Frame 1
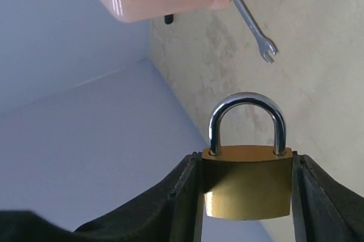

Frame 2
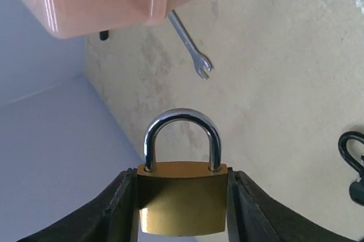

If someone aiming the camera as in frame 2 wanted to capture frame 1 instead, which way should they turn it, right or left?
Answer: Left
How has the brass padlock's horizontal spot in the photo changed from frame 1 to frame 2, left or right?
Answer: Left
